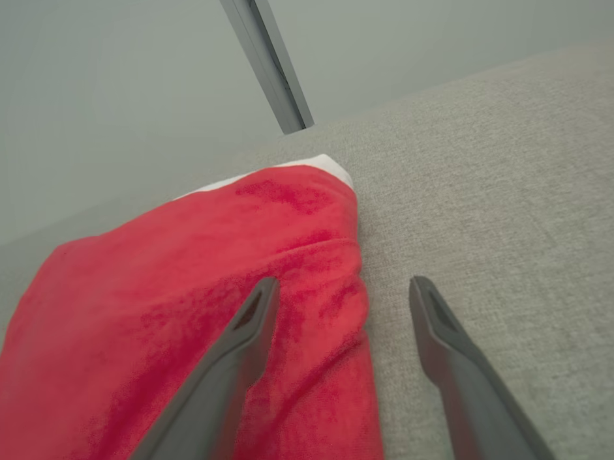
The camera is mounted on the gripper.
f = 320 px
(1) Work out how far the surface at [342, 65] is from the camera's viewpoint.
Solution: 556 millimeters
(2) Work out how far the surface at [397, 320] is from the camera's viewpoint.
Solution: 109 millimeters
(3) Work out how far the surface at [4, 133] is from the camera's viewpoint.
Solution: 667 millimeters
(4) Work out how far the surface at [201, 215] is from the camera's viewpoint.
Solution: 150 millimeters
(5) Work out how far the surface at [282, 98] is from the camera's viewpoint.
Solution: 606 millimeters
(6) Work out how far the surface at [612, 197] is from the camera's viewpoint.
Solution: 115 millimeters
